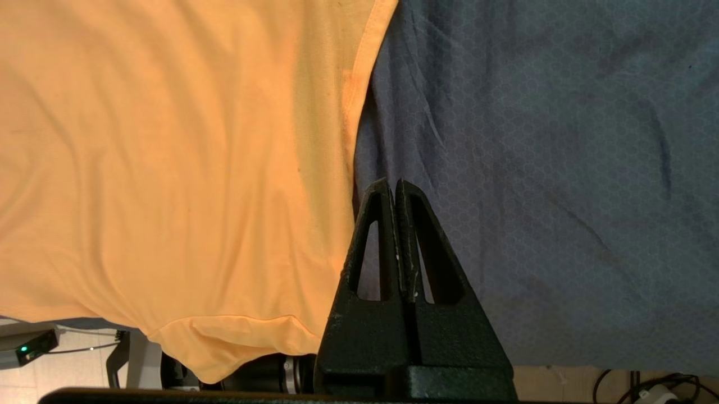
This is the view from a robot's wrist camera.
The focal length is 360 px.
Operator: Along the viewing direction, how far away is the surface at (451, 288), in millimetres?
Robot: Roughly 89 millimetres.
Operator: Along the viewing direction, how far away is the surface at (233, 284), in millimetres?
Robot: Roughly 290 millimetres.
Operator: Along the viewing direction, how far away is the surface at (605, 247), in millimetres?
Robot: Roughly 252 millimetres.
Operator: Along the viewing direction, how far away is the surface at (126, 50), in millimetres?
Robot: Roughly 269 millimetres.
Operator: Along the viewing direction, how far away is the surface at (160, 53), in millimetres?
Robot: Roughly 266 millimetres.
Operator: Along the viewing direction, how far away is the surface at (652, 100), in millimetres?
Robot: Roughly 238 millimetres.
